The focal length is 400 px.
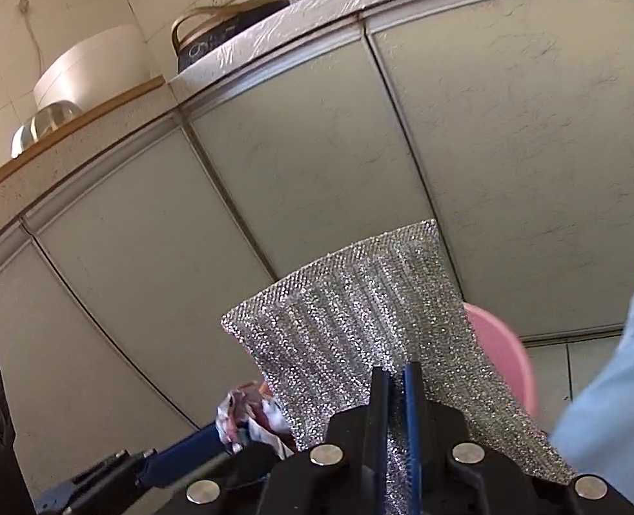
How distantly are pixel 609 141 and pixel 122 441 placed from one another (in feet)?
2.720

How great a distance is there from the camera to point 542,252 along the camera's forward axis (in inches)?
23.15

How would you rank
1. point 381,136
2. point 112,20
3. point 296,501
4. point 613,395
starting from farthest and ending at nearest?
point 112,20 → point 381,136 → point 613,395 → point 296,501

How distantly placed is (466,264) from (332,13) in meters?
0.471

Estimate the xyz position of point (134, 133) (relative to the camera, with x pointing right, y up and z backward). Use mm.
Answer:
(-313, 206, -598)

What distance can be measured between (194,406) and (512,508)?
25.54 inches

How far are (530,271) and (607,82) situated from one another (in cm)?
35.2

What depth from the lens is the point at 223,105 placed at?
2.129ft

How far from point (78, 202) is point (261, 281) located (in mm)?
419

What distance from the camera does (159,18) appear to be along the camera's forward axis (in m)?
1.169

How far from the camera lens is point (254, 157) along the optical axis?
2.271ft

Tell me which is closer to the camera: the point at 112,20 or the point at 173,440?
the point at 173,440

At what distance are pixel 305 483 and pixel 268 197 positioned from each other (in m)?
0.689

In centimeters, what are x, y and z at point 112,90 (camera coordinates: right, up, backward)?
(-47.5, 36.9, -75.2)

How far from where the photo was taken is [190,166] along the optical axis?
0.702 m

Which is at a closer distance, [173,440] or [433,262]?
[433,262]

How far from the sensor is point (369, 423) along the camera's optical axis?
0.313ft

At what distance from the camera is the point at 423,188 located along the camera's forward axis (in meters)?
0.608

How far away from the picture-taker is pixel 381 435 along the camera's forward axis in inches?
3.56

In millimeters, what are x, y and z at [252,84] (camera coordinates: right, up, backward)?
(-115, 282, -606)

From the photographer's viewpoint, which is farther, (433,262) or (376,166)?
(376,166)

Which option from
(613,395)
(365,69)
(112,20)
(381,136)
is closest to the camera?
(613,395)

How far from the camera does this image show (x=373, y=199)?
656 millimetres
